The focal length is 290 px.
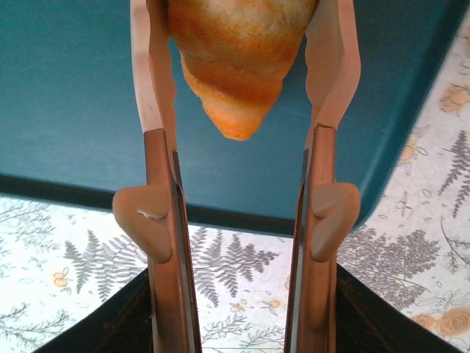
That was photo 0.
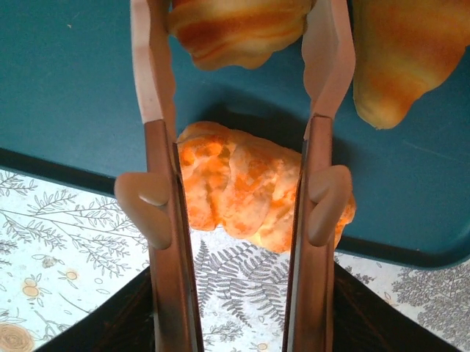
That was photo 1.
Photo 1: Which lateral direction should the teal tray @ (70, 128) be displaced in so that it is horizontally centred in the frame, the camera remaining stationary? right
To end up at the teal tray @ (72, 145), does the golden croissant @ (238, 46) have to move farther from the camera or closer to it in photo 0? farther
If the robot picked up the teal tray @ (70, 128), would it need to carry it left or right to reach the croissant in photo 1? right
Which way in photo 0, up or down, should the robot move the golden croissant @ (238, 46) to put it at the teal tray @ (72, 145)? down
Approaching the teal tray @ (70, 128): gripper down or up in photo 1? up
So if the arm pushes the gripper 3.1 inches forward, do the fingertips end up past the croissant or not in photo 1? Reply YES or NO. YES
